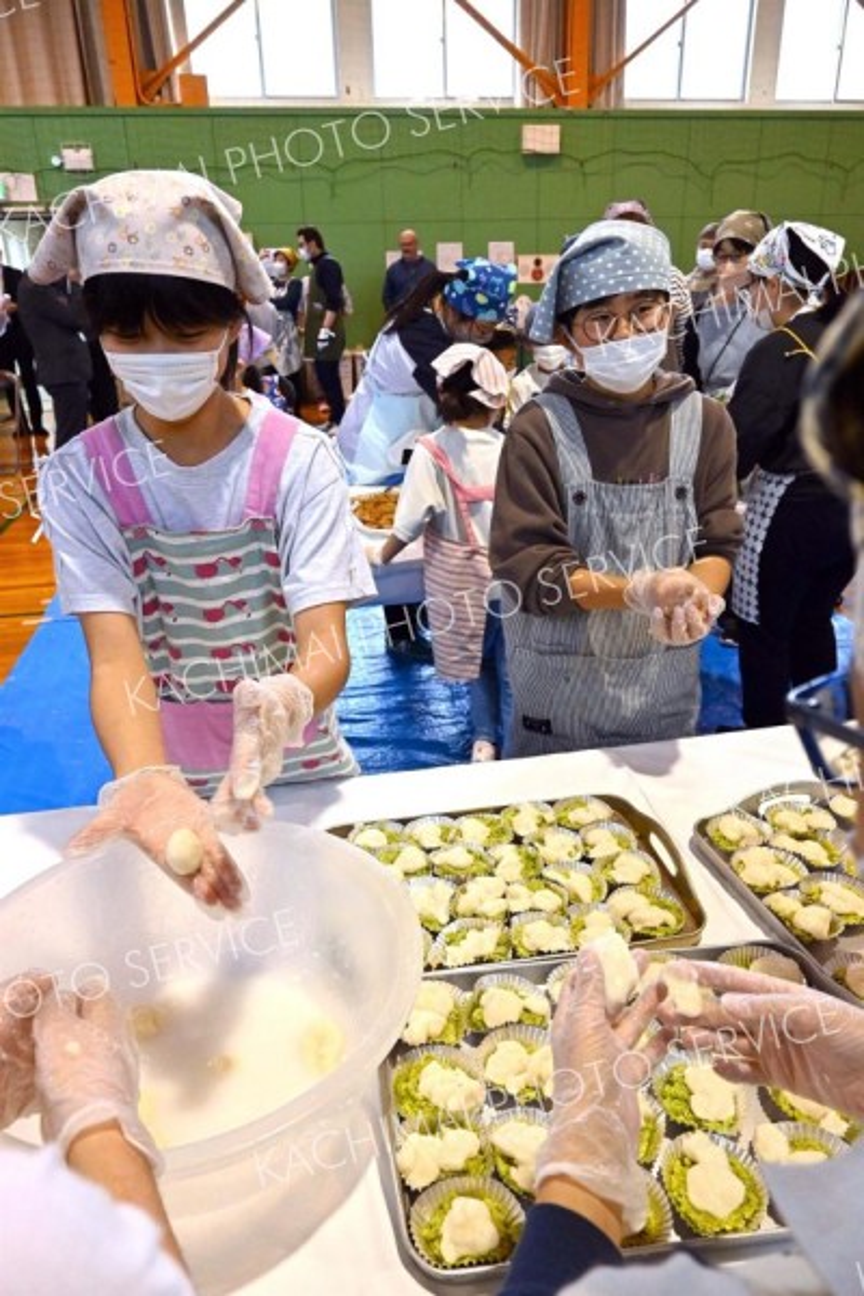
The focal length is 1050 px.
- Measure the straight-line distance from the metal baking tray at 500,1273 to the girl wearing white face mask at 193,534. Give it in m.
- Roughly 0.781 m
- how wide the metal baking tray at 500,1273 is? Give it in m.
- Roughly 0.289 m
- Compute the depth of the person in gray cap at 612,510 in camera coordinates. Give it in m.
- Roughly 1.407 m
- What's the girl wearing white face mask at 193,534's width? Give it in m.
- Roughly 0.322 m
